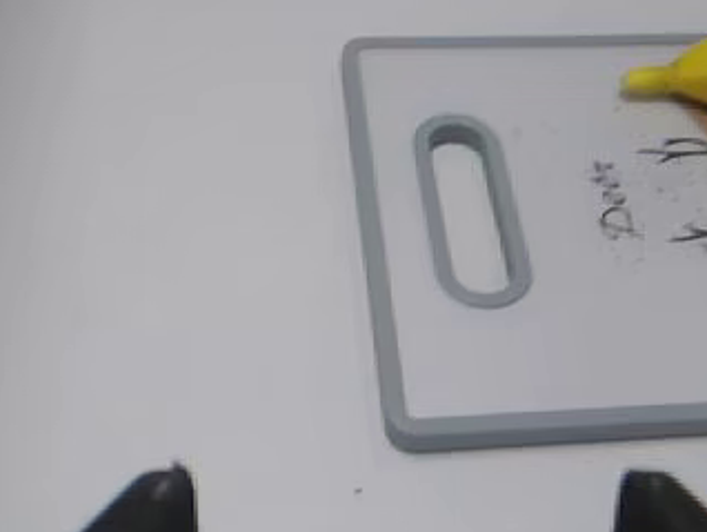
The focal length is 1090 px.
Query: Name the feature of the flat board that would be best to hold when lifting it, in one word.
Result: Handle
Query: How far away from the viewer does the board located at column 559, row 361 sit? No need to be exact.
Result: approx. 419 millimeters
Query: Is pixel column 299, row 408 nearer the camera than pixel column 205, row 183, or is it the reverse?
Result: pixel column 299, row 408
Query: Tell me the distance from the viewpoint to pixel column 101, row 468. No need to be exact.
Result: approx. 384 millimeters
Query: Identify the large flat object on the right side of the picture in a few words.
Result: A white cutting board with grey edges
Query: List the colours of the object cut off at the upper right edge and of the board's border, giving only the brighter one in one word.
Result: Yellow
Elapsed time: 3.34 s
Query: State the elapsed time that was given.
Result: The elapsed time is 3.34 s.
